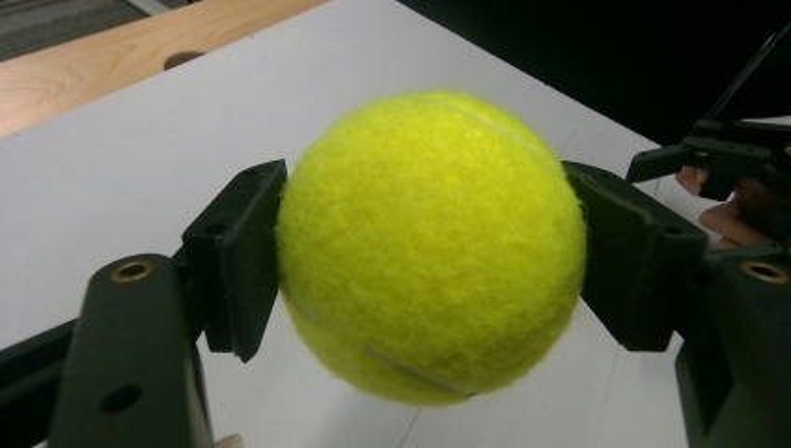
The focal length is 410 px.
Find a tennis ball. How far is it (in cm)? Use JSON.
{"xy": [430, 232], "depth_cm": 7.6}
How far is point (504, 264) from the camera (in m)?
0.077
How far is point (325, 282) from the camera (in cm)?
8.3
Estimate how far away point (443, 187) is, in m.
0.077
